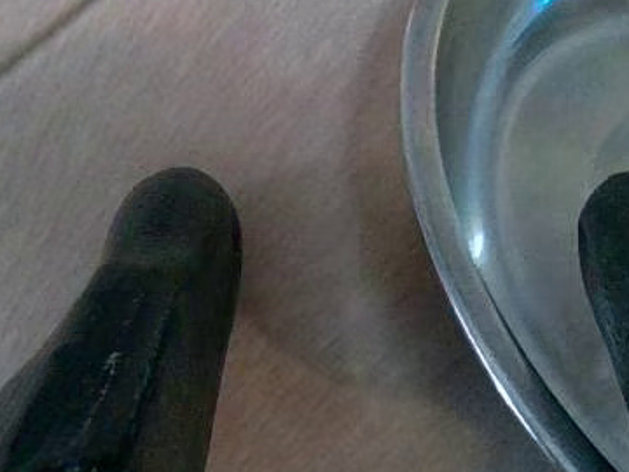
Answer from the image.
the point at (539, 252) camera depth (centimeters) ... 12.3
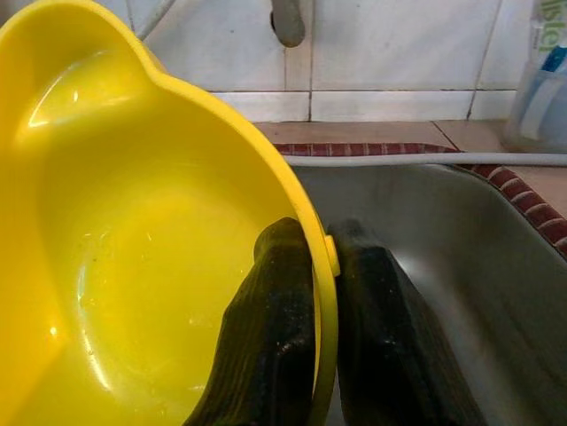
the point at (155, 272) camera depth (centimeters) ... 13.4
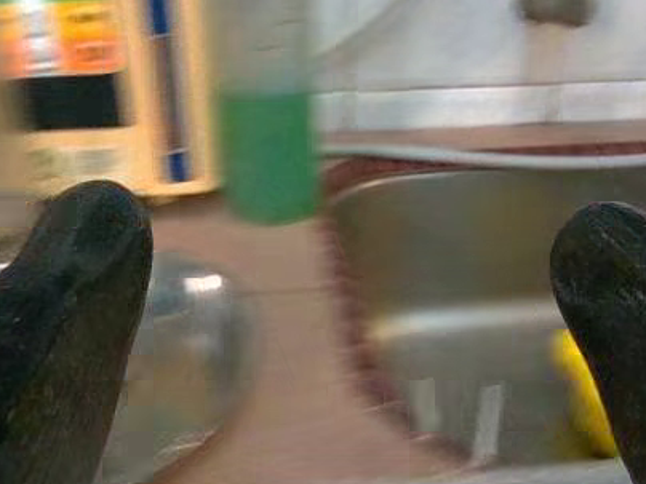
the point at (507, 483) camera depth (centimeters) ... 20.3
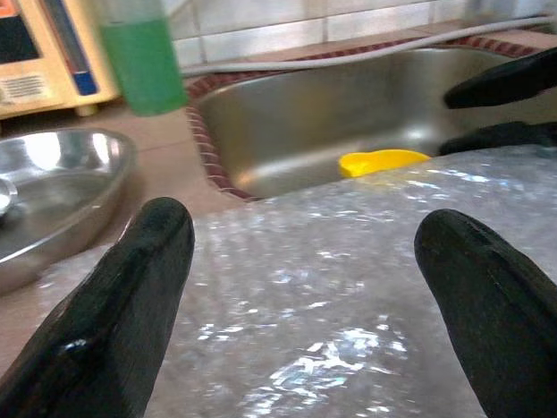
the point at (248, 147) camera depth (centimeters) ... 49.6
